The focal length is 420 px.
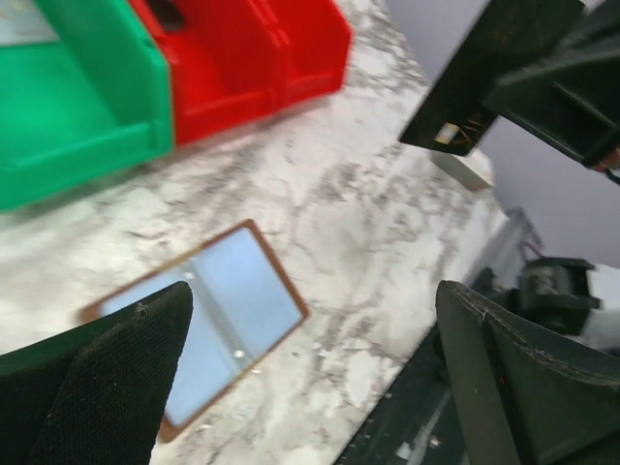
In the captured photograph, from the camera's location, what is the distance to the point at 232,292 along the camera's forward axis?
13.38 inches

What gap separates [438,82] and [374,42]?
493 mm

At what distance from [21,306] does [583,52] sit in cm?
33.3

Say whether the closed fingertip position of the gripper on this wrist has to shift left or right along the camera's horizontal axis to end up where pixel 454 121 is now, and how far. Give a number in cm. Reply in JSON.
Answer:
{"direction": "right", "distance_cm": 7.3}

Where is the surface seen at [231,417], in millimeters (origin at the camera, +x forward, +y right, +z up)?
(312, -58, -137)

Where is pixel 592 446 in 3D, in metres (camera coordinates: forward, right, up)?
(0.060, 0.043, -0.032)

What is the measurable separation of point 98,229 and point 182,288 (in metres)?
0.189

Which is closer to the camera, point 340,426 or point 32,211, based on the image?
point 32,211

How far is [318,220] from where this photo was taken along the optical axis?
0.436 m

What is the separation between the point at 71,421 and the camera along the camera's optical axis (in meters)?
0.082

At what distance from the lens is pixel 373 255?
470mm

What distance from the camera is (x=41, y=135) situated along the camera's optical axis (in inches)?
11.59

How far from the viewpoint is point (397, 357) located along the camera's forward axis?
0.440m

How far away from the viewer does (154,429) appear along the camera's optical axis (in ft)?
0.389

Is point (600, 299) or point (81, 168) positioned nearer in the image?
point (81, 168)

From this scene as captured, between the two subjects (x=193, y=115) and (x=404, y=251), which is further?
(x=404, y=251)

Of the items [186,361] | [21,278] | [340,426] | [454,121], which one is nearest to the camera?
[454,121]

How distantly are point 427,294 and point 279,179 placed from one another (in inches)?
9.22

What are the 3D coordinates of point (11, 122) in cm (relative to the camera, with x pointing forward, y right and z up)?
(28.5, -19.5, 7.2)

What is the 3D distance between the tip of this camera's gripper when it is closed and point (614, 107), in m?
0.187

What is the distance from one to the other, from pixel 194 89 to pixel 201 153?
6.3 cm

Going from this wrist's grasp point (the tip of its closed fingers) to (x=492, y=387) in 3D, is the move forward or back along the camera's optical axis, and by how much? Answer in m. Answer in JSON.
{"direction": "back", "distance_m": 0.052}

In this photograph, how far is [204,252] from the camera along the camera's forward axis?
1.114 feet

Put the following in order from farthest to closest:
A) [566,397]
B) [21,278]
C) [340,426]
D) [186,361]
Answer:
[340,426]
[186,361]
[21,278]
[566,397]

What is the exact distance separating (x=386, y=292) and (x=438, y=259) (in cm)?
12.6

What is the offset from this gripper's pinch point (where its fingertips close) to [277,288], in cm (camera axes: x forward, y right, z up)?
(21.8, -2.9, -2.8)

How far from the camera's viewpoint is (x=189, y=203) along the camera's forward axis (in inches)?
13.80
